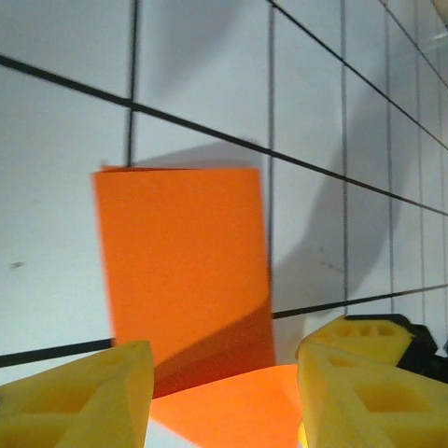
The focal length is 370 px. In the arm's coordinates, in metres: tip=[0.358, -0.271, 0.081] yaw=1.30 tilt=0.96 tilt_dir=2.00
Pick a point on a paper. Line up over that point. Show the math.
Paper: pixel (183, 253)
Where the gripper would land: (89, 327)
Error right in the picture ≈ 0.046 m
Error up in the picture ≈ 0.029 m
Picture right, in the arm's axes = (cos(yaw), sin(yaw)) = (cos(1.30), sin(1.30)) = (0.267, 0.964)
Picture up, in the arm's axes = (-sin(yaw), cos(yaw)) = (-0.964, 0.267)
Move = error right · picture right + error up · picture up = 0.046 · (0.267, 0.964) + 0.029 · (-0.964, 0.267) = (-0.016, 0.052) m
Goal = tip + move = (0.358, -0.271) + (-0.016, 0.052) = (0.342, -0.219) m
Distance to move = √((-0.016)² + 0.052²) = 0.054 m
Lined up before moving (within 0.02 m)? 0.054 ≥ 0.02, so no
